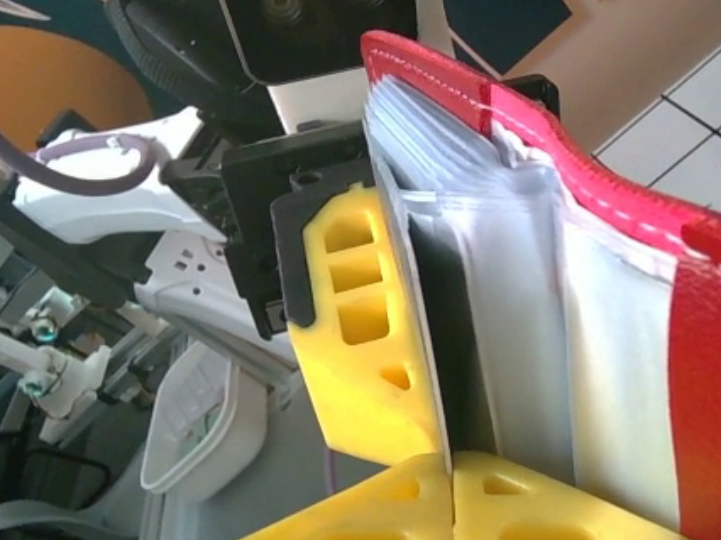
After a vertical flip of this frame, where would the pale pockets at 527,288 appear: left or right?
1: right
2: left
1
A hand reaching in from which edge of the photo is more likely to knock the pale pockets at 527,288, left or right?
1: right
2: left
1
